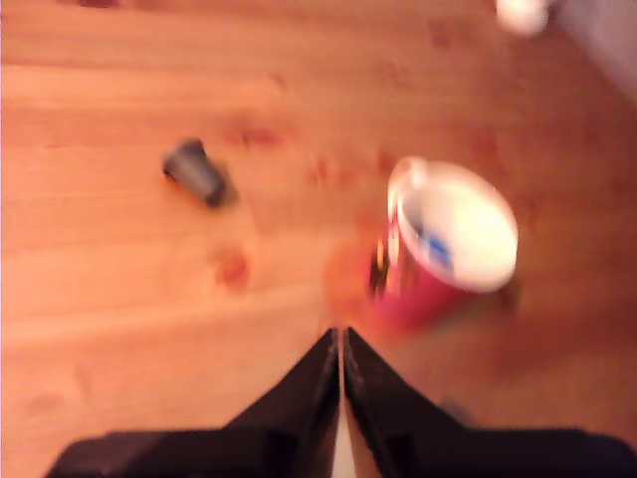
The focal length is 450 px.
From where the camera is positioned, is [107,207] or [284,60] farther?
[284,60]

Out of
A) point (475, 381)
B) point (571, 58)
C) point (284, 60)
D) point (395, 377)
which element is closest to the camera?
point (395, 377)

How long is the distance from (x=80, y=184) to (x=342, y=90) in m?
0.27

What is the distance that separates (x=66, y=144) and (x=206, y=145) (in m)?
0.10

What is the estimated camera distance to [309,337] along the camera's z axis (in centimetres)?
30.1

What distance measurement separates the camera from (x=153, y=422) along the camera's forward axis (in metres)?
0.25

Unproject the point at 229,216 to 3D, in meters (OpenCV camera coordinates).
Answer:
(-0.070, -0.020, 0.340)

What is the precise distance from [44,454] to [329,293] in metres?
0.19

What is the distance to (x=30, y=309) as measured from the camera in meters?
0.27

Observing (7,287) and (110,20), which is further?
(110,20)

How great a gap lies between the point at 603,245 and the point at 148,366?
41.6cm

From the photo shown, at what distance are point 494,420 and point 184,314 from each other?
0.22m

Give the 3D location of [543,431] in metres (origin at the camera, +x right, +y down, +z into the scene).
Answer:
(0.026, 0.022, 0.053)

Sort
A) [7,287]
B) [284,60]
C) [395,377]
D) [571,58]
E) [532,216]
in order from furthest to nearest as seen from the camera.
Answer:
[571,58] > [284,60] > [532,216] > [7,287] > [395,377]

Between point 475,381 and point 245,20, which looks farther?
point 245,20

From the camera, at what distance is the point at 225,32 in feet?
1.55

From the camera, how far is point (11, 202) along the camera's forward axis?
0.30 metres

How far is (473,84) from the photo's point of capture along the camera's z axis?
21.40 inches

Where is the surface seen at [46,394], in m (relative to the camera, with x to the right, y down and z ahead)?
(-0.147, 0.081, 0.242)

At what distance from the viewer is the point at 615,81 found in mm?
653

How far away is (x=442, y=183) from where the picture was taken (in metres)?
0.31

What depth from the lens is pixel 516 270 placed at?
0.39 m

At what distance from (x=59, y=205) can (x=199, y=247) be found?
9.7cm
